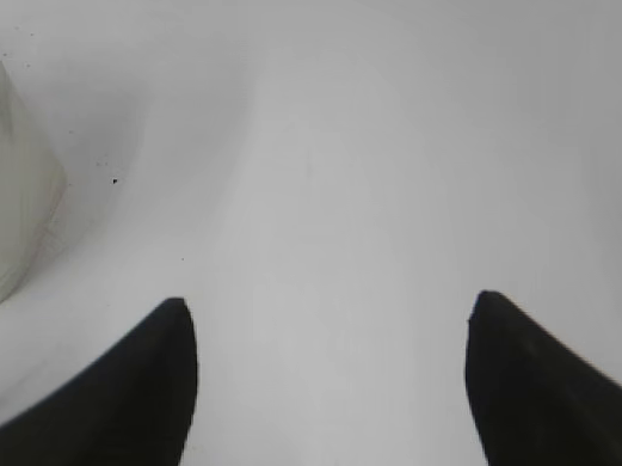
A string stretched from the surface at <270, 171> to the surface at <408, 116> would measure 12 cm.
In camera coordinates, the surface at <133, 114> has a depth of 48 cm.
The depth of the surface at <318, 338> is 36 cm.
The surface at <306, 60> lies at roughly 51 cm from the camera.
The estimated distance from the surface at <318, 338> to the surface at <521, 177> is 19 cm.
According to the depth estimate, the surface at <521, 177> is 42 cm from the camera.
